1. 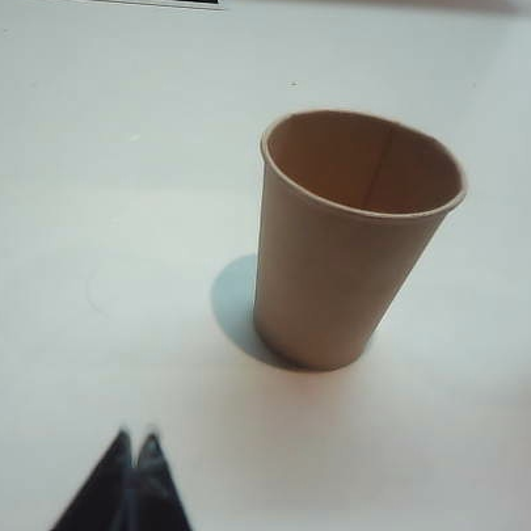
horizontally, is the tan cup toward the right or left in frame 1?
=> right
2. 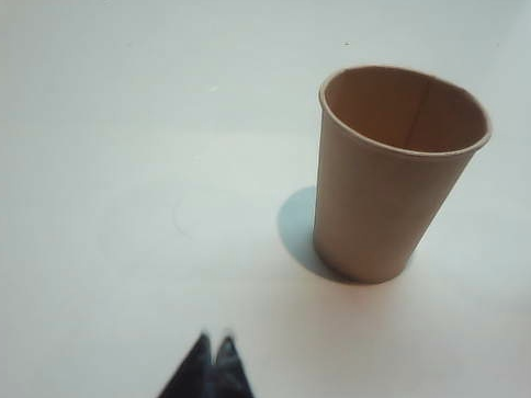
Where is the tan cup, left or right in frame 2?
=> right
